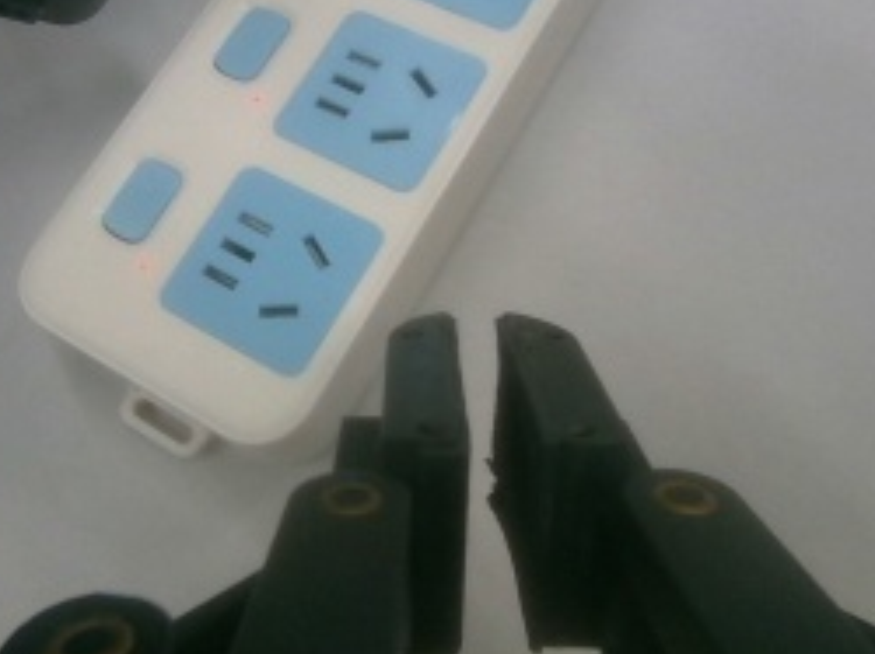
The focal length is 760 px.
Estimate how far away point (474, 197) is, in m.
0.17
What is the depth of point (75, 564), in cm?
16.4
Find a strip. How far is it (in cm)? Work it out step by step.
Position in the image: (190, 131)
Endpoints: (194, 32), (469, 205)
Apparent size = √((469 - 194)² + (205 - 32)²) = 325 px
Real size ≈ 7.1 cm
Depth = focal length · real size / apparent size = 760 · 7.1 / 325 = 16.6 cm
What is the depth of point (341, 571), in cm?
6.1
